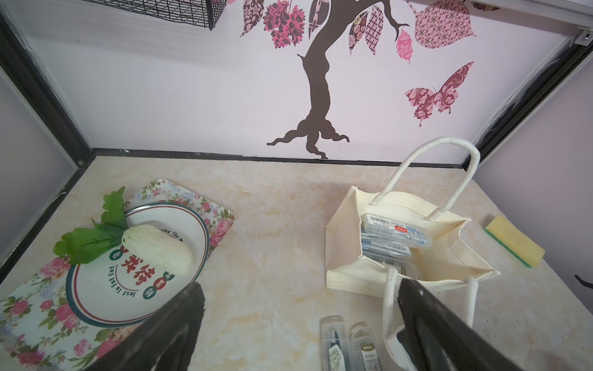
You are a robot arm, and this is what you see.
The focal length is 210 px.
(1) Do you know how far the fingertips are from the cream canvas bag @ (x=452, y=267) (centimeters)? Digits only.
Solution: 38
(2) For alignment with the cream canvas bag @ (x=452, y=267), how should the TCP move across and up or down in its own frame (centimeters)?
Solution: 26 to the right; 20 down
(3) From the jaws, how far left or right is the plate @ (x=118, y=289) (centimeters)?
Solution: 28 to the left
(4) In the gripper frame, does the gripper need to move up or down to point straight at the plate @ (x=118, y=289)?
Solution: down
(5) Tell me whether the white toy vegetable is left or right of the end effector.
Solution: left
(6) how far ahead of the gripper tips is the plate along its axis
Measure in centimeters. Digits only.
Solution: 15
